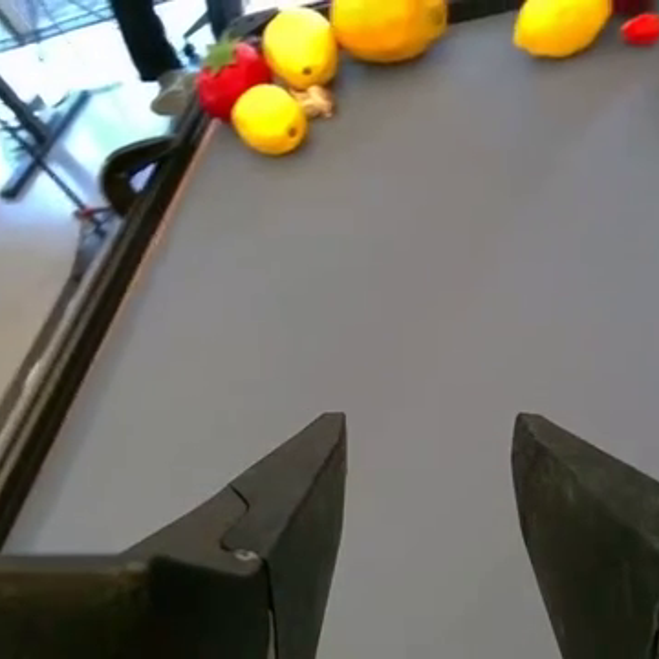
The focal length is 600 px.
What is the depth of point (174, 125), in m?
0.543
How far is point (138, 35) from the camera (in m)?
2.364
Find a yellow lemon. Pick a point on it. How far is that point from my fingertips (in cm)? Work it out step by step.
Where the fingertips would meet: at (435, 439), depth ≈ 11.0 cm
Yellow lemon: at (299, 48), depth ≈ 50.3 cm
Ahead = object depth - fingertip depth = 50.3 - 11.0 = 39.3 cm
Right of the fingertips ≈ -7.9 cm
Down from the fingertips ≈ -26.4 cm
Total distance = √(ahead² + right² + down²) = √(39.3² + (-7.9)² + (-26.4)²) = 48.0 cm
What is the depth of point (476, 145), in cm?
42.7
